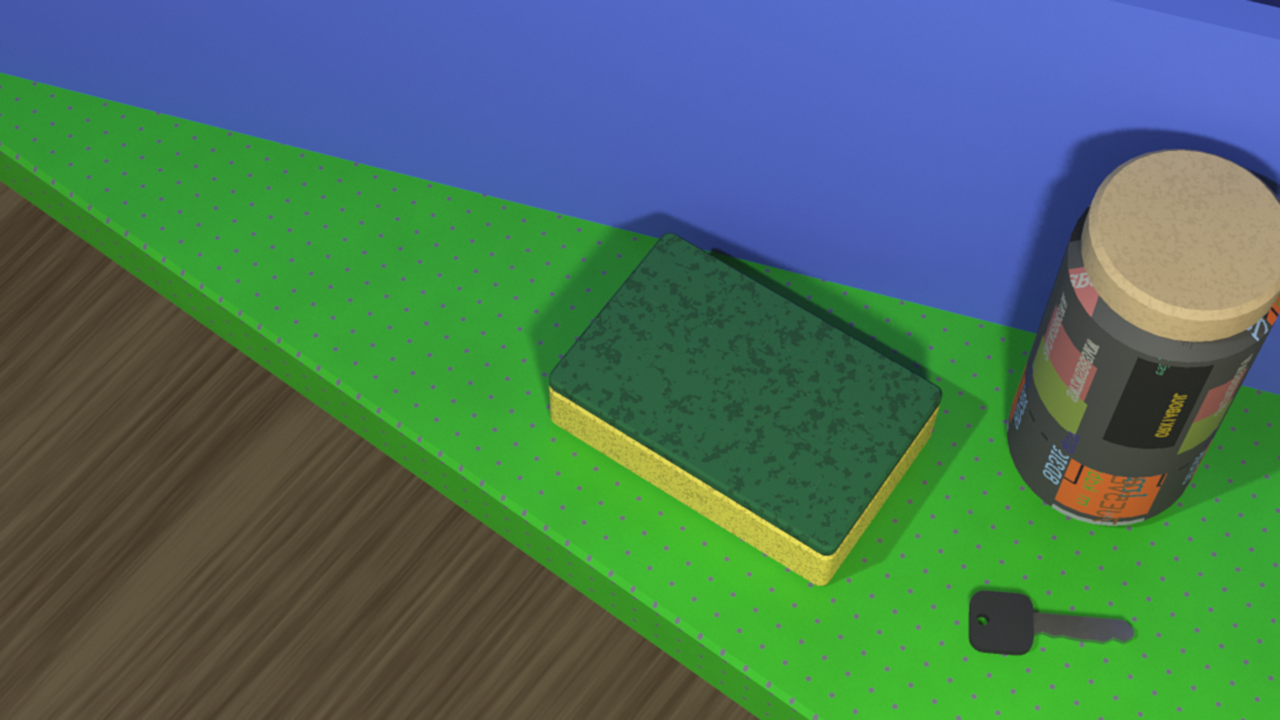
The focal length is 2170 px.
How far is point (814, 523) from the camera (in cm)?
65.9
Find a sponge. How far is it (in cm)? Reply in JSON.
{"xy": [744, 406], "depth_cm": 67.9}
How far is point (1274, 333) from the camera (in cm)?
69.0
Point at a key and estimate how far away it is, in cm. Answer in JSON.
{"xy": [1025, 624], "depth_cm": 67.2}
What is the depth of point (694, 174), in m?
0.71
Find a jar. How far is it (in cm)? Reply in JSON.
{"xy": [1147, 335], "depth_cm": 59.6}
